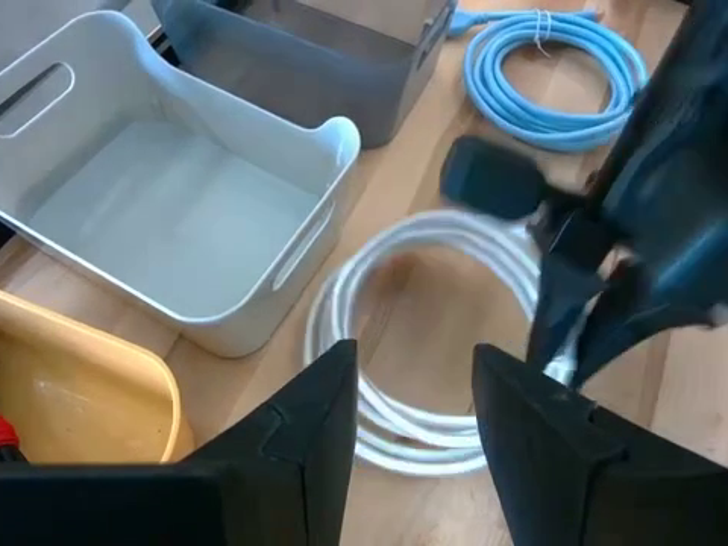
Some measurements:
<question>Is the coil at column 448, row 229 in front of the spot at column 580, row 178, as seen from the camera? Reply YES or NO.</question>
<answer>YES</answer>
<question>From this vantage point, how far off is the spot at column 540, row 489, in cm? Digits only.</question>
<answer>7.2</answer>
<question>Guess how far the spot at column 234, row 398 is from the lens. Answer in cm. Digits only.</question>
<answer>27.9</answer>
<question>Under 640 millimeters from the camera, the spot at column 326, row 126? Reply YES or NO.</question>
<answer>YES</answer>
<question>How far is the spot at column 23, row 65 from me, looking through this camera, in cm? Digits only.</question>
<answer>28.3</answer>
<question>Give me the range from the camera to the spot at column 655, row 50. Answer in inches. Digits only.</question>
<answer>16.9</answer>
